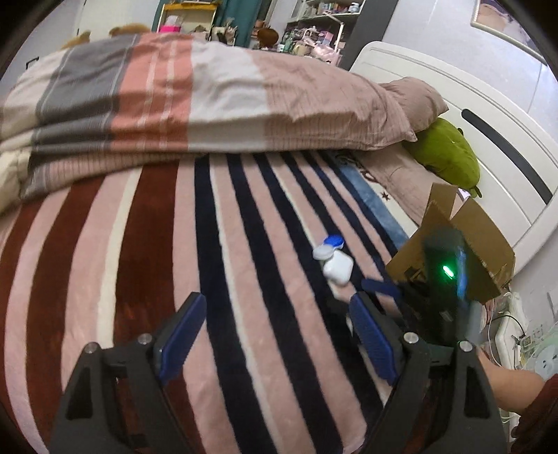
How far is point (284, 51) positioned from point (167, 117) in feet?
4.762

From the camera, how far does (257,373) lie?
7.25 inches

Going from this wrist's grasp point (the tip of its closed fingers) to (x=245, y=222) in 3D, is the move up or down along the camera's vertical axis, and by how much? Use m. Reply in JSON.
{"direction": "up", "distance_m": 0.055}

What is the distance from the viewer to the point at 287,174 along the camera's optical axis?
17.97 inches

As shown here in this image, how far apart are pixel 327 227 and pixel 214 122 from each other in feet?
0.948

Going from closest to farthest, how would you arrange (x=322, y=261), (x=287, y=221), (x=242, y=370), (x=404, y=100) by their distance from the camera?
(x=242, y=370) → (x=322, y=261) → (x=287, y=221) → (x=404, y=100)

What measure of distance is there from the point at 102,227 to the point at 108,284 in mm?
98

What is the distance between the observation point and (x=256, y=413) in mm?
153

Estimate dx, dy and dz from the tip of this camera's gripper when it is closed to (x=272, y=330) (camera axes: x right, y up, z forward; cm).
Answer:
(-0.6, -7.0, 9.2)

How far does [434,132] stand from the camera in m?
0.538

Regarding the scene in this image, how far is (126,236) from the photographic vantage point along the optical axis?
23.8 cm

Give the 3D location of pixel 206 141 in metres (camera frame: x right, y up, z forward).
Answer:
(-0.141, 0.184, 0.375)

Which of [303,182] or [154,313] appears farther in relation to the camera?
[303,182]

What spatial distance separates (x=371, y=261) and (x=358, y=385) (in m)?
0.211

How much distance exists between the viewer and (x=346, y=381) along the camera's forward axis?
0.649 feet

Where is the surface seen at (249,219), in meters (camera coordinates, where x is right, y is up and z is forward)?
(-0.044, 0.026, 0.329)

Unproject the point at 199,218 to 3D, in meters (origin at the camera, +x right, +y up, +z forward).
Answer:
(-0.116, 0.026, 0.301)

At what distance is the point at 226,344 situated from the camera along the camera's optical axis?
0.642 feet

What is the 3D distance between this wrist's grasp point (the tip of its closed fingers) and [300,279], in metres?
0.154

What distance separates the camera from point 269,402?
0.165 m

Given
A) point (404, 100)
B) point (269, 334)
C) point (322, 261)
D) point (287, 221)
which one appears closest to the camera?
point (269, 334)

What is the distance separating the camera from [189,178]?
357mm

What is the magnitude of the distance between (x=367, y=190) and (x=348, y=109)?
0.700ft

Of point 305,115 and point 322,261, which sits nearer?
point 322,261

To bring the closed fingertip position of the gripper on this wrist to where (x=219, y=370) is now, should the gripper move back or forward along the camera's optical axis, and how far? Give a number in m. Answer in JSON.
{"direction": "forward", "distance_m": 0.044}

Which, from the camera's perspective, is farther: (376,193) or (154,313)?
(376,193)

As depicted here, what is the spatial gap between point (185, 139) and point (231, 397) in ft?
1.352
